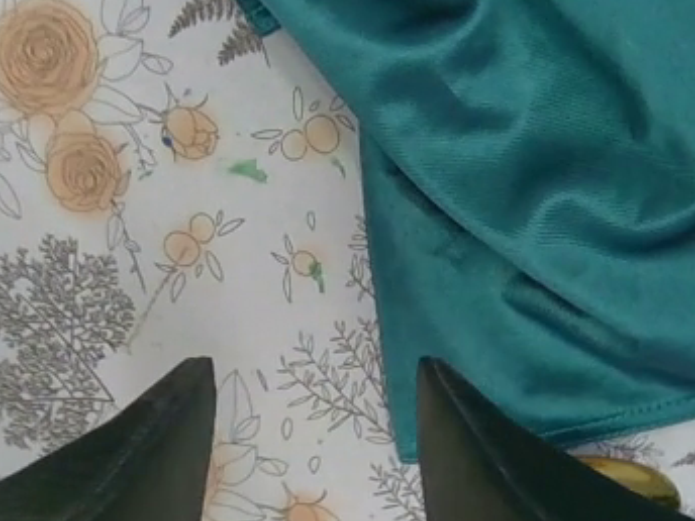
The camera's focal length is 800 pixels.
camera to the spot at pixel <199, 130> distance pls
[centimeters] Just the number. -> 26.4
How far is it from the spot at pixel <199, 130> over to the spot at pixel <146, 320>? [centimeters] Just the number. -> 6.7
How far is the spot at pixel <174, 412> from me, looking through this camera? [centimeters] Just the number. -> 10.9
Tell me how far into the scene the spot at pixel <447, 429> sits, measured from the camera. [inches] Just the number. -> 4.3
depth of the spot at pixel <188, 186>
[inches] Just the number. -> 10.5
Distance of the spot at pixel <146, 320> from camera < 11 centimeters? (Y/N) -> N
